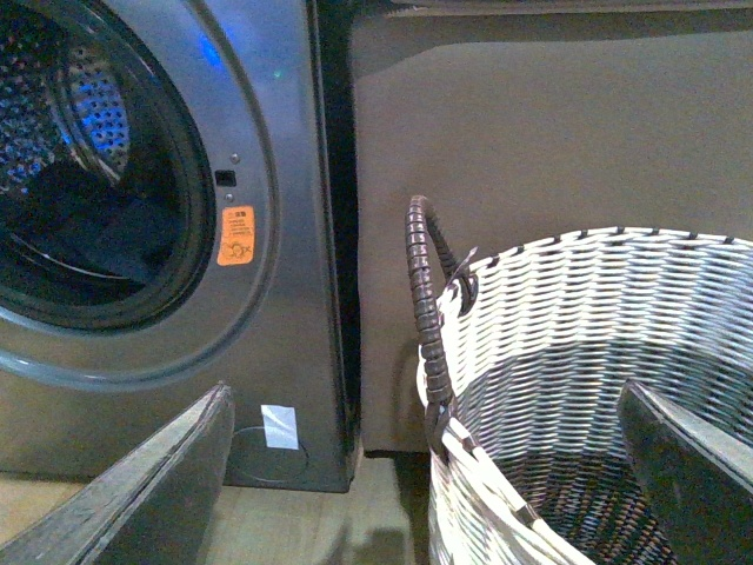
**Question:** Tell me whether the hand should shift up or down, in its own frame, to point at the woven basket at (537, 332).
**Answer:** Down

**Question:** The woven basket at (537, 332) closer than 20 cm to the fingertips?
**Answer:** No

